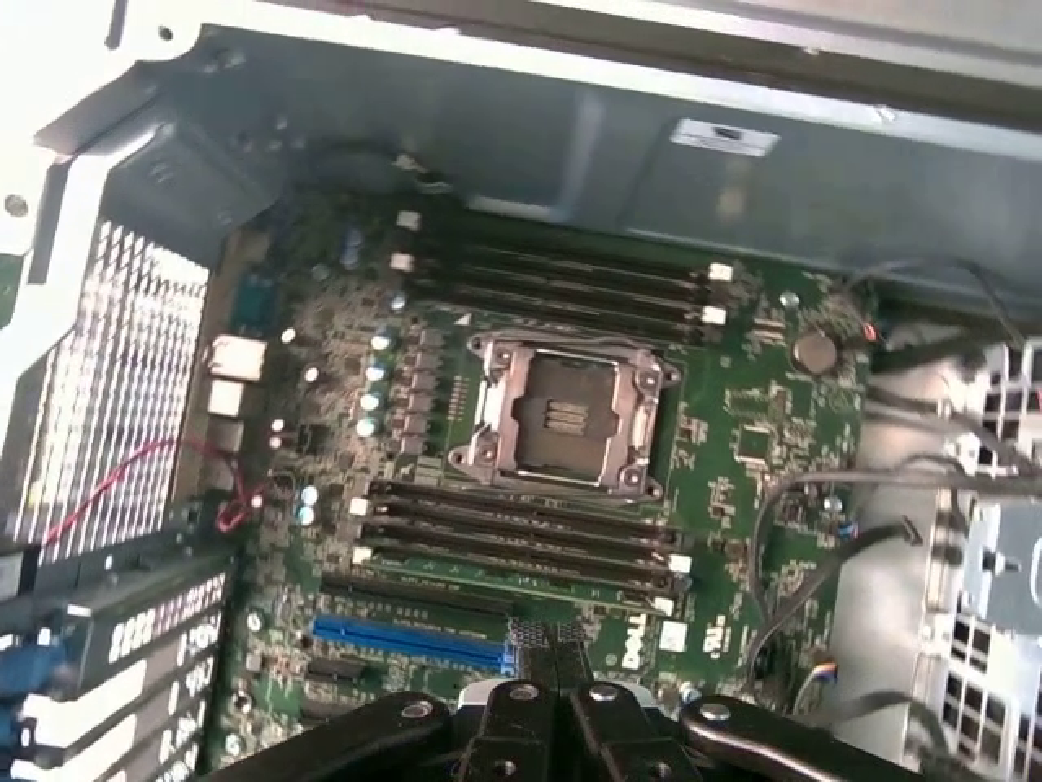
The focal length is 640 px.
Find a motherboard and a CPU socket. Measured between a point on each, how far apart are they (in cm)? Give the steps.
Motherboard: at (523, 422), depth ≈ 30.6 cm
CPU socket: at (565, 414), depth ≈ 30.7 cm
Offset in the image plane ≈ 2.1 cm
Depth offset = 30.7 - 30.6 = 0.1 cm
Straight-line distance = √(offset in the image plane² + depth offset²) = √(2.1² + 0.1²) = 2.1 cm
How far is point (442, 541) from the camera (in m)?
0.304
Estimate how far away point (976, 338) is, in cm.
32.3
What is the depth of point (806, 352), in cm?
30.6
